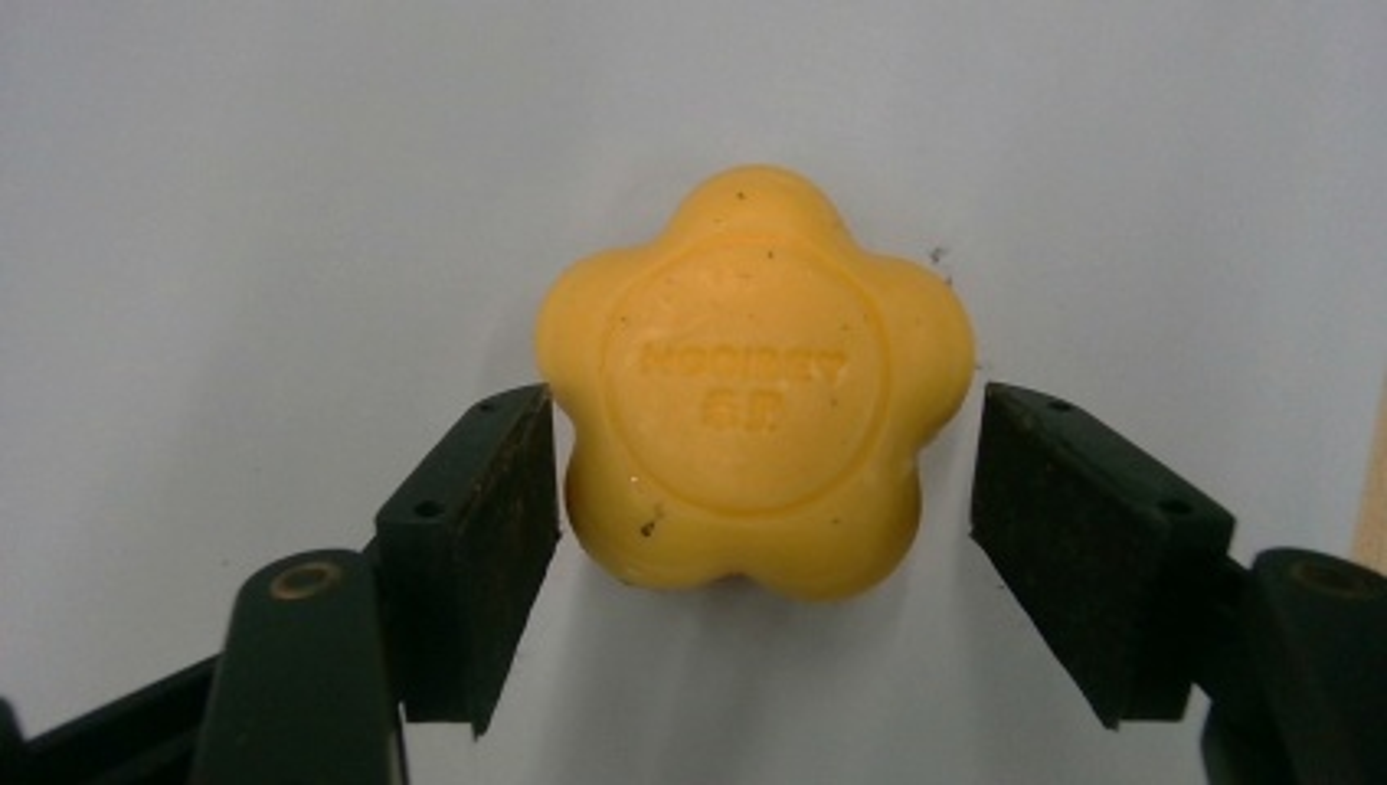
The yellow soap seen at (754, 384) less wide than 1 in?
no
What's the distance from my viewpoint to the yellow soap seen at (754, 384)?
~9.5 cm
